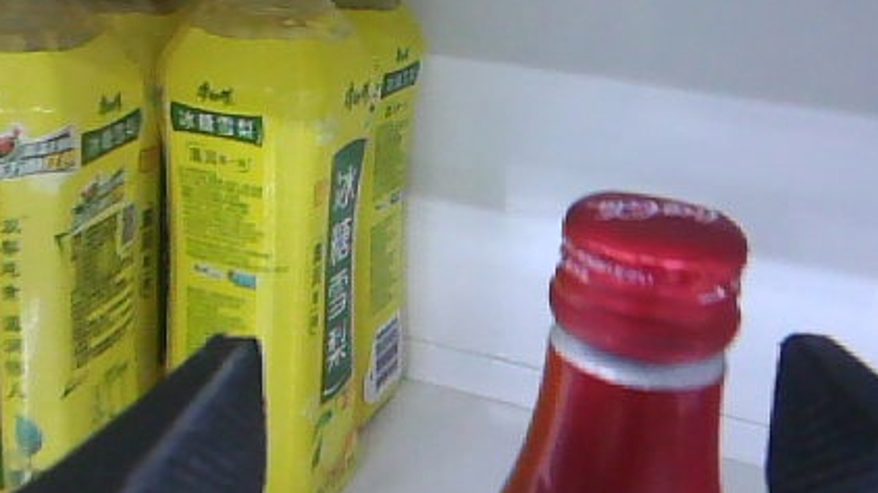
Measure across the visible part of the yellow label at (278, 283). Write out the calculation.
True span ~ 6.0 cm
Edge pixels: (173, 279), (351, 287)
Span in pixels = sqrt((351 - 173)**2 + (287 - 279)**2) = 178 px
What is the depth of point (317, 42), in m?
0.321
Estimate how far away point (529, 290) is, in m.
0.434
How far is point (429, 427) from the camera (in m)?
0.441
